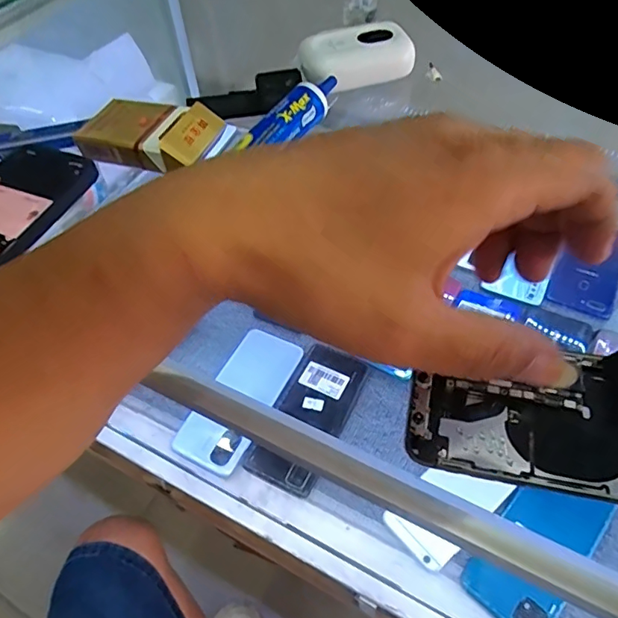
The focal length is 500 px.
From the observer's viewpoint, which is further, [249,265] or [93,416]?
[93,416]

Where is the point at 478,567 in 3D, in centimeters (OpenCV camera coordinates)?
(14.7, 22.3, 42.8)

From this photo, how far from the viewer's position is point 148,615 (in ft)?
1.758

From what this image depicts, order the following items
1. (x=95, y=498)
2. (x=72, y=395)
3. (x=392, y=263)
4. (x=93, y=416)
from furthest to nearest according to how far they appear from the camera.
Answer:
(x=95, y=498)
(x=93, y=416)
(x=72, y=395)
(x=392, y=263)

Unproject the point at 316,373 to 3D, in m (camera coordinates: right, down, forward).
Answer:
(0.009, 0.071, 0.549)

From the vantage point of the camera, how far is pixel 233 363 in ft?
1.884

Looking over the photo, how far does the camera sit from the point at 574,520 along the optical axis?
0.452 metres

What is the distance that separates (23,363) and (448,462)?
175 mm

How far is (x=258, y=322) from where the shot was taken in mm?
614

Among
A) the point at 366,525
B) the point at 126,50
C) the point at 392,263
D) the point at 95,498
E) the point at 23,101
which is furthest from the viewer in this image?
the point at 95,498

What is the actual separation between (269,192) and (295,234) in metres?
0.017

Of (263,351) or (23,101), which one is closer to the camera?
(263,351)

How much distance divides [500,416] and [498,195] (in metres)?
0.121

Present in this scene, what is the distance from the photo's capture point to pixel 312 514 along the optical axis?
1.563 ft

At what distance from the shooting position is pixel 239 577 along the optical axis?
106.7cm

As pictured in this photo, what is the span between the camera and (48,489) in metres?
1.032

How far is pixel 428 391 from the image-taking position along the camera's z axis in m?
0.239

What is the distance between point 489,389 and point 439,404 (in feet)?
0.082

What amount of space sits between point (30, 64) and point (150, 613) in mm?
873

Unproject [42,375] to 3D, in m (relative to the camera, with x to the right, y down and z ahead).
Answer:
(-0.100, 0.025, 0.187)

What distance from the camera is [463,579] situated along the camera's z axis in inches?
16.89

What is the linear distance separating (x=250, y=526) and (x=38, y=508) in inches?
30.14
